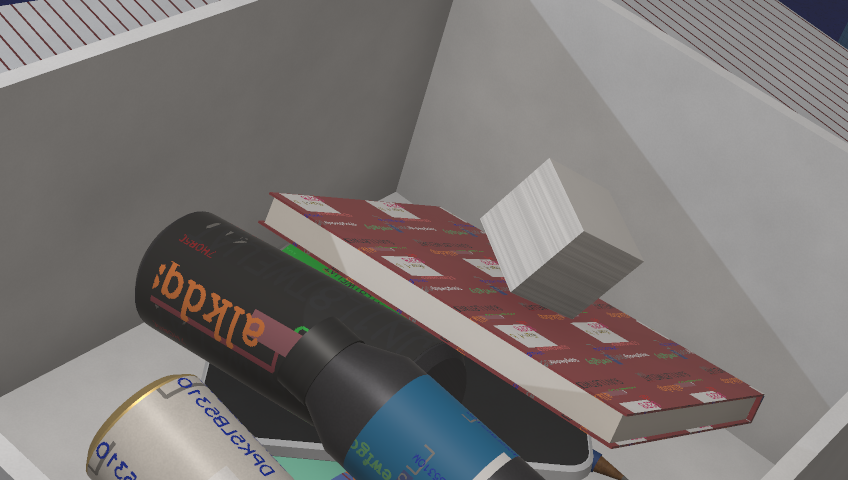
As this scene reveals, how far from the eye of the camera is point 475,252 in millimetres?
635

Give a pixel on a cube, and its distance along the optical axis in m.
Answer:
[560,240], 0.556 m

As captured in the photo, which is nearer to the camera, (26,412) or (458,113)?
(26,412)

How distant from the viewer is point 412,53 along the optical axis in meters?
0.75

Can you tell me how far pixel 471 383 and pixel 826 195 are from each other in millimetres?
185

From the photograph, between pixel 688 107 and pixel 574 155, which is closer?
pixel 688 107

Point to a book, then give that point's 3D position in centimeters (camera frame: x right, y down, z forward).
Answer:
(512,331), at (3.2, 3.4, 54.1)

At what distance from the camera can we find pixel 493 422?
23.09 inches

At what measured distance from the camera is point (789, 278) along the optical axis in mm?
684

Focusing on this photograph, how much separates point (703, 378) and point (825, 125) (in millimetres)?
480

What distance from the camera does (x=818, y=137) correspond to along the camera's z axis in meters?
0.65

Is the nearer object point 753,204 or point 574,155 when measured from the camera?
point 753,204

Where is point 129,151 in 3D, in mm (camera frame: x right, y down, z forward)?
(-121, -36, 608)

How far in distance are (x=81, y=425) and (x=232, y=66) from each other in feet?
0.55

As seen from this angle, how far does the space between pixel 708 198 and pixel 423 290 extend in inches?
7.97

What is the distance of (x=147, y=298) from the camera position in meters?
0.59

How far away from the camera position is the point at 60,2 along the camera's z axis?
2.937 feet

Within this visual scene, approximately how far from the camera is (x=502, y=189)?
0.78 meters

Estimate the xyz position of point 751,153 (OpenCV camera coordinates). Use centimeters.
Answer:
(14.9, -3.9, 67.3)
